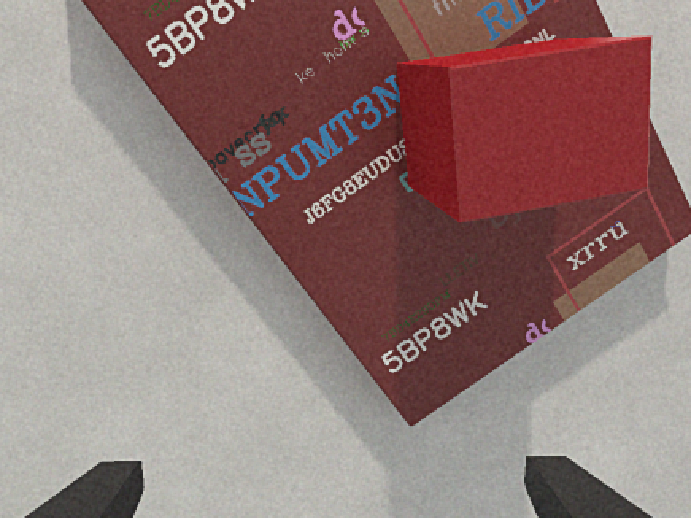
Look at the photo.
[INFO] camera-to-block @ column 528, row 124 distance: 19.3 centimeters.
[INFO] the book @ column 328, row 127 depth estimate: 24.4 centimeters.
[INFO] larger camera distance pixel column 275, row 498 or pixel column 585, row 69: Pixel column 275, row 498.
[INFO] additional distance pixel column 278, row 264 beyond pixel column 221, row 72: 4.0 centimeters.
